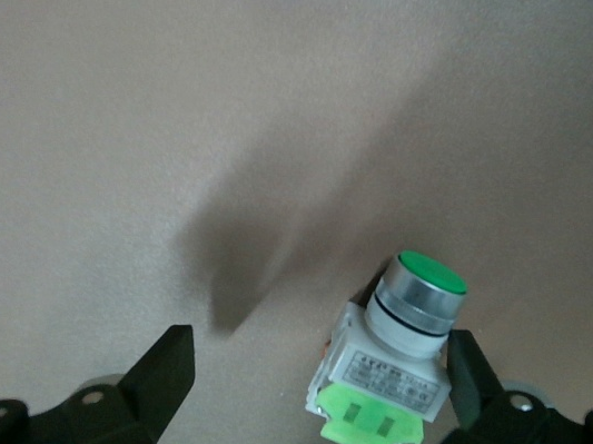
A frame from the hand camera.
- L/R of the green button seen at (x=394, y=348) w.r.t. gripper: Right.
